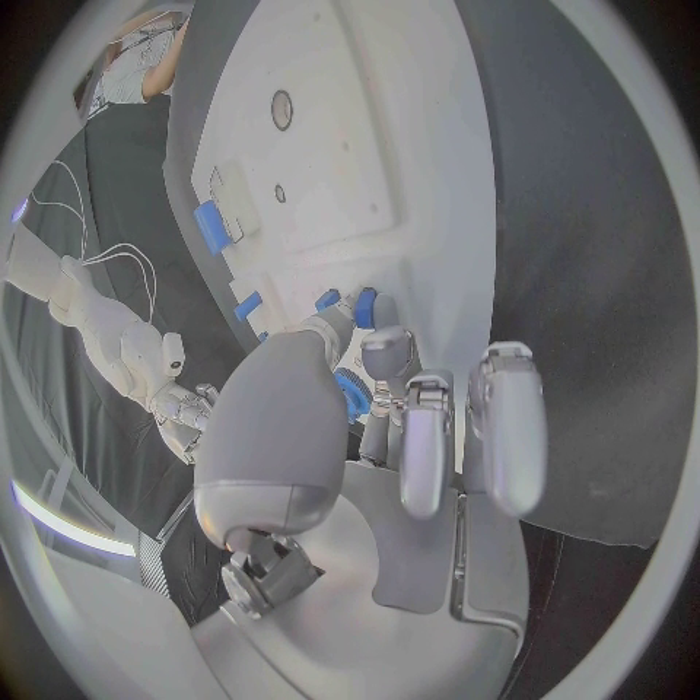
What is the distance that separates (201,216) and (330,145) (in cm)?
22.5

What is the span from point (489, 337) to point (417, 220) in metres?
0.067

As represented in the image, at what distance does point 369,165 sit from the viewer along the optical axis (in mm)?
81

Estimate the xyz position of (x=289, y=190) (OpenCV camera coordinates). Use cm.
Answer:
(-4.6, -9.4, 11.9)

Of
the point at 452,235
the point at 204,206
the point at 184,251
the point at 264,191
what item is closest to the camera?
the point at 452,235

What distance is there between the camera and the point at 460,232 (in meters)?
0.080

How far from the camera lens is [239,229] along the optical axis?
164mm

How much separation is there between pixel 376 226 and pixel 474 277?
5.6 centimetres

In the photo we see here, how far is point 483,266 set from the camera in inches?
3.20

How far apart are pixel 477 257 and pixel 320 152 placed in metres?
0.097

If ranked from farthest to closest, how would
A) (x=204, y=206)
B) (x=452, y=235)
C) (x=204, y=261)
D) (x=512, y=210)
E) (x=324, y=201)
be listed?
(x=204, y=261), (x=204, y=206), (x=324, y=201), (x=452, y=235), (x=512, y=210)

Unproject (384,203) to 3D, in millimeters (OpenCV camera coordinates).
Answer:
(16, -61, 88)

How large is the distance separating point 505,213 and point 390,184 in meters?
0.056

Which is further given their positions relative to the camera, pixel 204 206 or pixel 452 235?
pixel 204 206

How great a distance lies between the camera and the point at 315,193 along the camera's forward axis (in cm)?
10.8

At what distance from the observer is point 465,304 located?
0.098 metres

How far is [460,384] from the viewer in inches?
5.23

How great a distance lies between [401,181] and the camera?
0.082m

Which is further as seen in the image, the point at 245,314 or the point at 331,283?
the point at 245,314

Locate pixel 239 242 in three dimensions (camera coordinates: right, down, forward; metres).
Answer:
(-0.152, -0.119, 0.224)

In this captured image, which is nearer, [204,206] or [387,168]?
[387,168]

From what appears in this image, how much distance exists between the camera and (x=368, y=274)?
12.5cm

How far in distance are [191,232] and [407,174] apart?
560 mm
